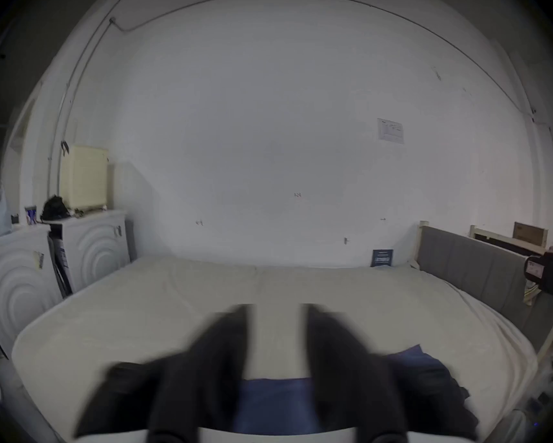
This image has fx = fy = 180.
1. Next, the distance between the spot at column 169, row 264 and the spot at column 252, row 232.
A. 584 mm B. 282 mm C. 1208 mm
A. 584 mm
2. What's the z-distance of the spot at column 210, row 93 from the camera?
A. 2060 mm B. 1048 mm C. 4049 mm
B. 1048 mm
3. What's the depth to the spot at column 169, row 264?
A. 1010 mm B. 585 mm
A. 1010 mm
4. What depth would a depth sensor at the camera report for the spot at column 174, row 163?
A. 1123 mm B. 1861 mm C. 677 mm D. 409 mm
A. 1123 mm
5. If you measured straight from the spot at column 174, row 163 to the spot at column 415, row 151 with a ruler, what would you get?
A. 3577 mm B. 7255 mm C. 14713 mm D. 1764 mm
D. 1764 mm
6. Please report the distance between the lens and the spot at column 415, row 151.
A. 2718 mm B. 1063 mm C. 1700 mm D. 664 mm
B. 1063 mm
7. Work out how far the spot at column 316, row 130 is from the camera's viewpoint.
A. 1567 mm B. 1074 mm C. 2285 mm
B. 1074 mm
